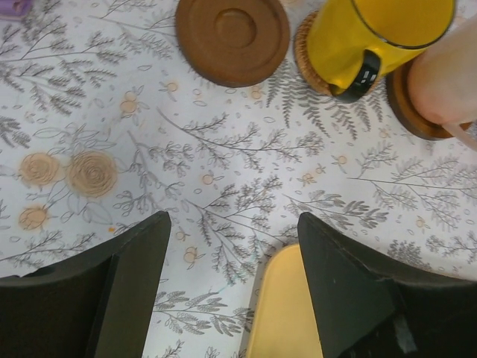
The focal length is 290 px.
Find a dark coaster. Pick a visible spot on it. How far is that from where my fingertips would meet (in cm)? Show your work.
Where the fingertips would meet: at (232, 219), depth ≈ 14.9 cm
Dark coaster: at (234, 41), depth ≈ 26.9 cm
Ahead = object depth - fingertip depth = 26.9 - 14.9 = 12.0 cm
Right of the fingertips ≈ -0.2 cm
Down from the fingertips ≈ -15.1 cm
Straight-line distance = √(ahead² + right² + down²) = √(12.0² + (-0.2)² + (-15.1)²) = 19.3 cm
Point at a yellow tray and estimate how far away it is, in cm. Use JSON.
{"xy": [284, 330], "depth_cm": 25.5}
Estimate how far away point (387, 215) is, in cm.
29.0
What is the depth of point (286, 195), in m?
0.271
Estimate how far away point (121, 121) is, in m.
0.248
